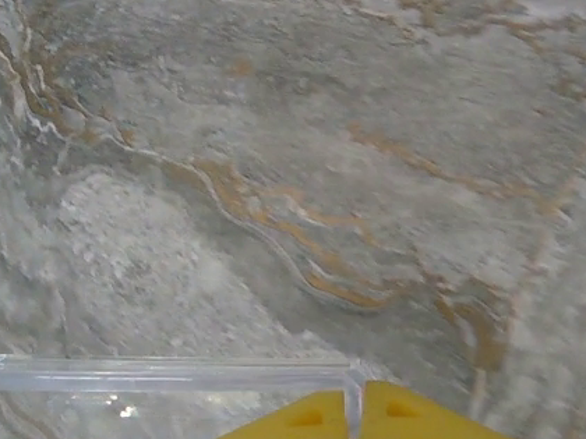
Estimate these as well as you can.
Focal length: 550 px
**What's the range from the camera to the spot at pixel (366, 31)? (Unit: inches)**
About 7.3 in.

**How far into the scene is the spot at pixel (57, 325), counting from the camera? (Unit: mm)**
About 208 mm.

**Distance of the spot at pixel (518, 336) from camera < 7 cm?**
Nope.

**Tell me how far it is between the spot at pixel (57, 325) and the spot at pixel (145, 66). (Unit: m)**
About 0.100 m.

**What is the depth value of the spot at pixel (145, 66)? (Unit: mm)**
About 204 mm.

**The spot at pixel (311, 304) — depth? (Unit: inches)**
About 7.4 in.

